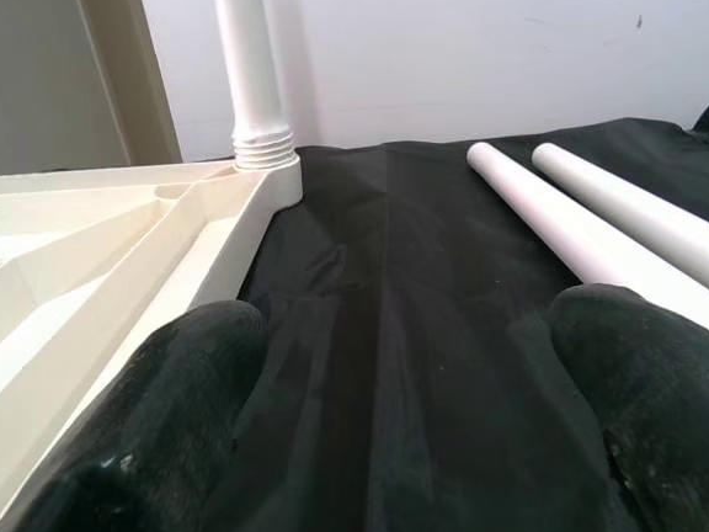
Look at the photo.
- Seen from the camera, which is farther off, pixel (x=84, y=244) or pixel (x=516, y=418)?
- Pixel (x=84, y=244).
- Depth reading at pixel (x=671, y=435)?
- 65 mm.
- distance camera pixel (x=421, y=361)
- 229 mm.
